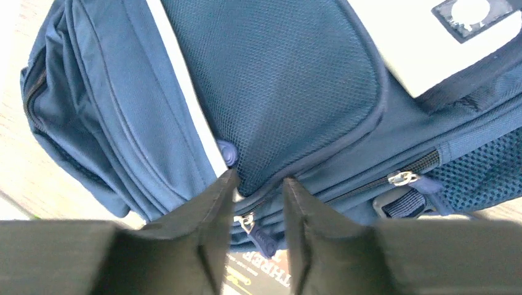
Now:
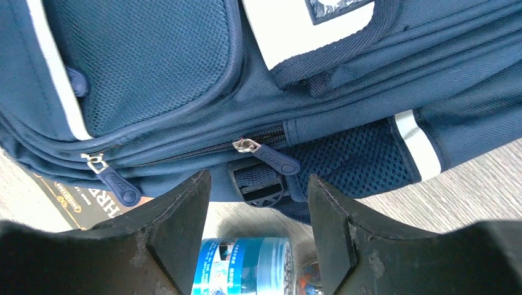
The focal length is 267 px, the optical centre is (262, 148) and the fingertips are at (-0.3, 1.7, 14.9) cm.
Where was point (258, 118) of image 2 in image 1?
[411, 148]
